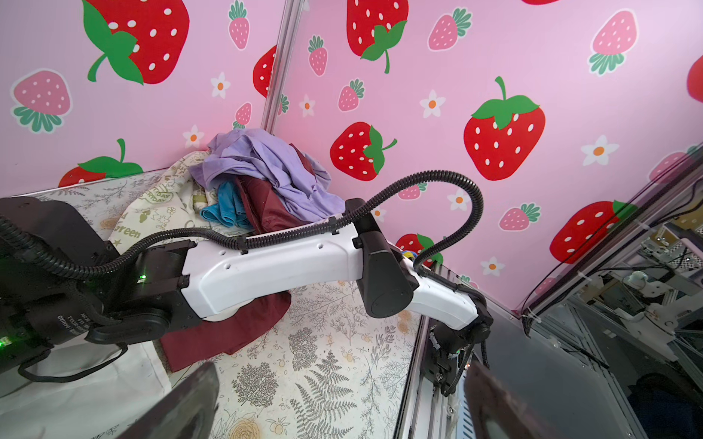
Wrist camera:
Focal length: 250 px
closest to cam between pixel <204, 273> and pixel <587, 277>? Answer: pixel <204, 273>
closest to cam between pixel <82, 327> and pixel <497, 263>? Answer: pixel <82, 327>
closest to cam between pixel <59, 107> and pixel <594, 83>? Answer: pixel <59, 107>
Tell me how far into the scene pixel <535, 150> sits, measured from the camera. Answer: 60.6 cm
